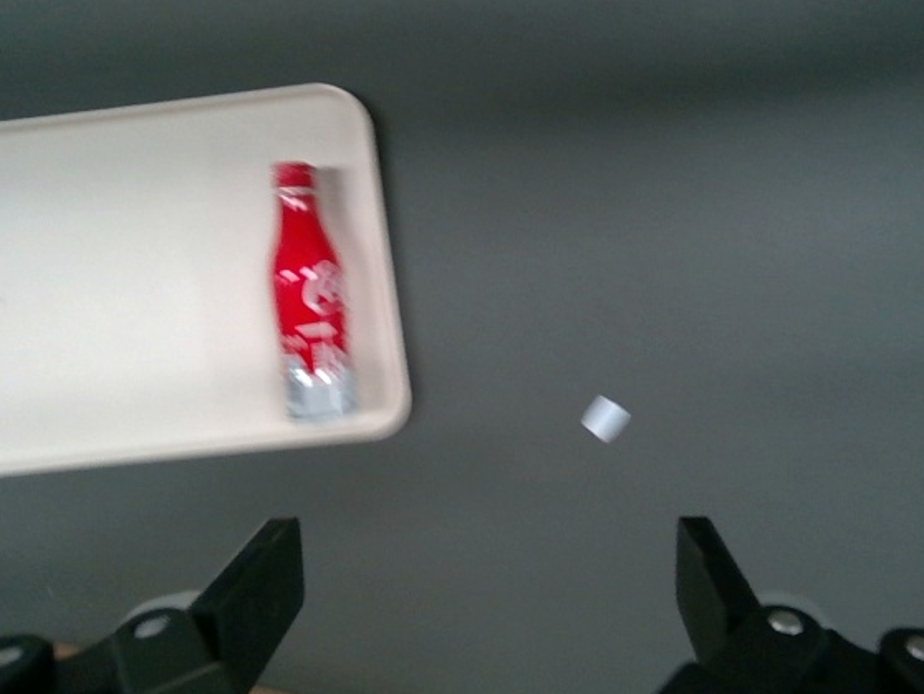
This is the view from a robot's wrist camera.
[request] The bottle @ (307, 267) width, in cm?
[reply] 4.8 centimeters
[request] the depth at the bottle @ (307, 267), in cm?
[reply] 45.2 centimeters
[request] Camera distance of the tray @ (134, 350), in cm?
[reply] 49.6 centimeters
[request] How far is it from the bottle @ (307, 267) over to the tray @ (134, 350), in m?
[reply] 0.169 meters
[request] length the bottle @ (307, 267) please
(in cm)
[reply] 18.7 centimeters
